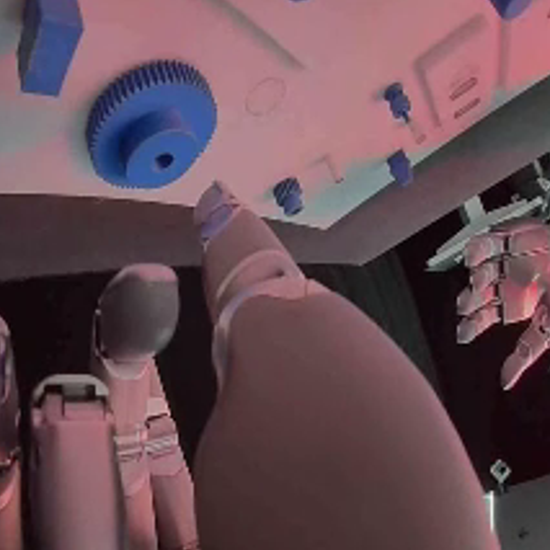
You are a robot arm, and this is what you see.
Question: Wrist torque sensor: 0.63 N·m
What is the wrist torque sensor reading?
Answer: 0.63 N·m

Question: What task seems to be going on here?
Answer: Assembling parts on a board

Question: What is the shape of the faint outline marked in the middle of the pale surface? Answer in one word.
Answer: Circle

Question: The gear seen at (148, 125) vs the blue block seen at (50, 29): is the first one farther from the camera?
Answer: yes

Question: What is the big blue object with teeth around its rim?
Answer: It is a gear with a raised hub and a hole in its center.

